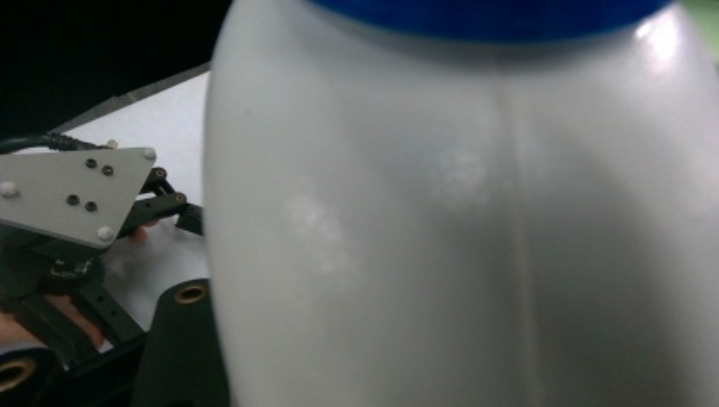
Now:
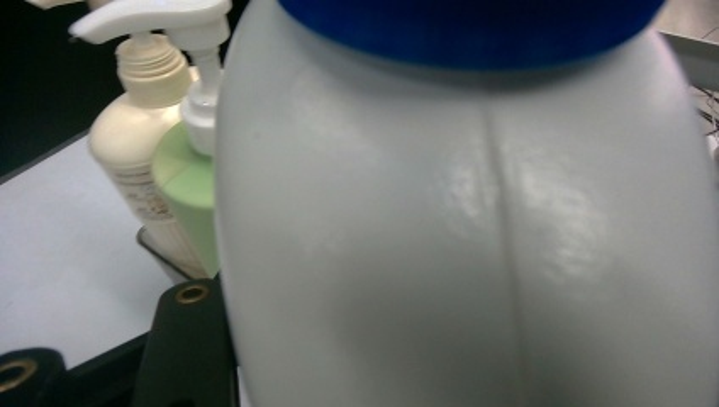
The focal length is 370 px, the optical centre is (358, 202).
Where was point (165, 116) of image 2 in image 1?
out of view
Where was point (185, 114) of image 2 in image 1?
out of view
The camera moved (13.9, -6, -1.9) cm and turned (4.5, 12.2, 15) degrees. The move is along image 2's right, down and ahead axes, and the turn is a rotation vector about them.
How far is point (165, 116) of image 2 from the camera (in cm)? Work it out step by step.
Match in image 1: out of view, so can't triangulate
Estimated depth ≈ 20.0 cm
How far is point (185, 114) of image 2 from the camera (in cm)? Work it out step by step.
Match in image 1: out of view, so can't triangulate
Estimated depth ≈ 16.4 cm
